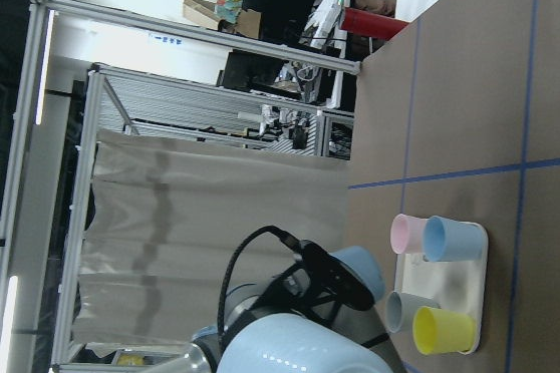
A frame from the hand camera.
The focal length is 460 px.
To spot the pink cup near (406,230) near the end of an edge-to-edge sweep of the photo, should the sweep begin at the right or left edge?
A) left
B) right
A
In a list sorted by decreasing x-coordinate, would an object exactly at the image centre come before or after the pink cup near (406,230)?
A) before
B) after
B
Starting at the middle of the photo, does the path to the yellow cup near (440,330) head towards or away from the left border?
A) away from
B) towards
A
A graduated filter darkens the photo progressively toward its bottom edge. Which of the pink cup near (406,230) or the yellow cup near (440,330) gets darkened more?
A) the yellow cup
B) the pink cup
A
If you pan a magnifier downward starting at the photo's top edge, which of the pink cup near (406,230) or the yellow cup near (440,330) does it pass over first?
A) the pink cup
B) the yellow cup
A
